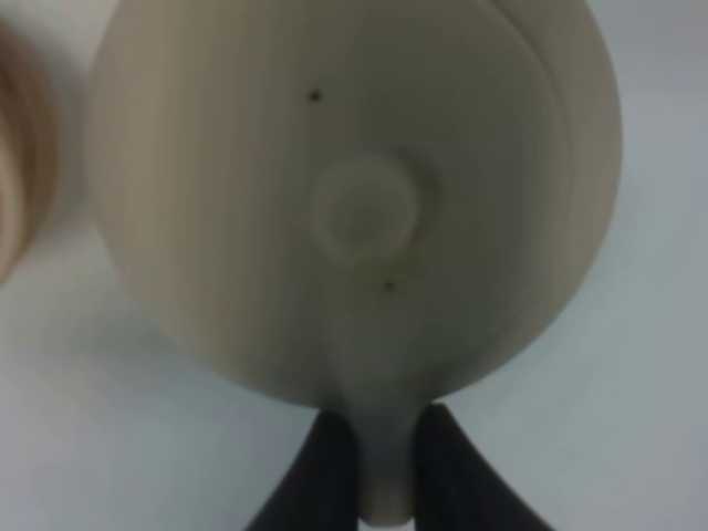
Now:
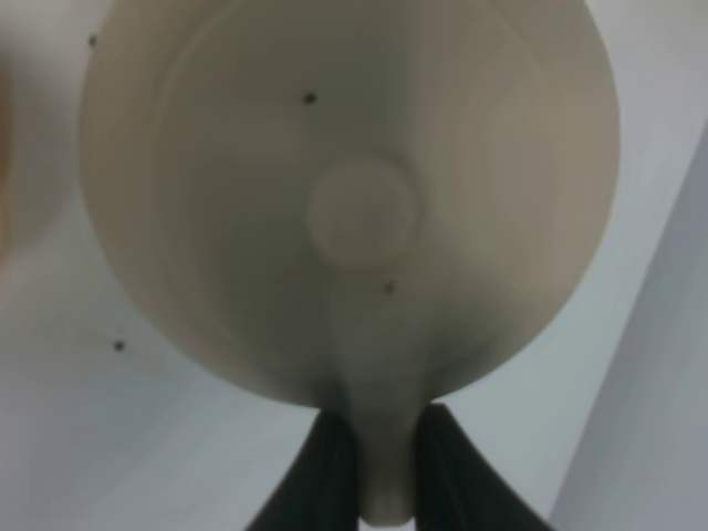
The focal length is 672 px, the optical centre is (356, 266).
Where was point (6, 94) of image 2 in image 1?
[53, 94]
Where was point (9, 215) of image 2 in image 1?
[74, 211]
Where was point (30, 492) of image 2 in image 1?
[132, 489]
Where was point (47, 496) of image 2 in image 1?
[149, 493]
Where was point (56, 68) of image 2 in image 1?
[97, 65]
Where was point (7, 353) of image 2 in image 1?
[91, 347]
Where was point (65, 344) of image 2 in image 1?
[146, 338]
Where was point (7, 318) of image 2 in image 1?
[86, 312]
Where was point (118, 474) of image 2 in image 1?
[218, 471]
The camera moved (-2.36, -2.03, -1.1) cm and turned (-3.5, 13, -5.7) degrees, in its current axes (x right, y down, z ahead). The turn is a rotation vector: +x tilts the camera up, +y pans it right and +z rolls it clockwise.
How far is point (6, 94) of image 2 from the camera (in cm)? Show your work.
In image 1: (53, 94)
Lens distortion: small
Corrected for the turn = (53, 94) rotated by (3.5, -13, 5.7) degrees = (-139, -22)
Shift in x = -139 − 6 = -145 px
Pixels from centre = -139 − 356 = -495 px
Depth = (focal length × move right − pixels from centre × move ahead) ÷ shift = (672 × (-2.36) − (-495) × (-1.1)) ÷ (-145) = (-1585.92 − 544.5) ÷ (-145) = -2130.42 ÷ (-145) = 14.7 cm
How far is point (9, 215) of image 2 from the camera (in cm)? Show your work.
In image 1: (74, 211)
Lens distortion: small
Corrected for the turn = (74, 211) rotated by (3.5, -13, 5.7) degrees = (-121, 119)
Shift in x = -121 − 9 = -130 px
Pixels from centre = -121 − 356 = -477 px
Depth = (focal length × move right − pixels from centre × move ahead) ÷ shift = (672 × (-2.36) − (-477) × (-1.1)) ÷ (-130) = (-1585.92 − 524.7) ÷ (-130) = -2110.62 ÷ (-130) = 16.2 cm
